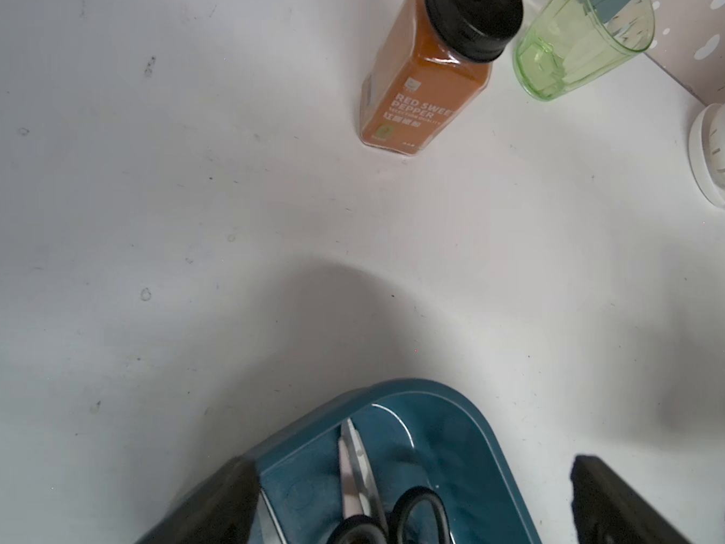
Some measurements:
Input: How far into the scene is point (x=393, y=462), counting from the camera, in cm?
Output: 20.8cm
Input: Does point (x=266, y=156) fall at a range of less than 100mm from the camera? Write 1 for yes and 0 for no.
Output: 0
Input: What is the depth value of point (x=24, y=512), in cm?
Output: 16.9cm
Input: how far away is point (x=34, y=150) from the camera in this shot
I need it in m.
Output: 0.187m
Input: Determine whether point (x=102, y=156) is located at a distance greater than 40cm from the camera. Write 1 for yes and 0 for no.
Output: 0
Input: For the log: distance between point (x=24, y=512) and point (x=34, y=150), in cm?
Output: 14.4cm
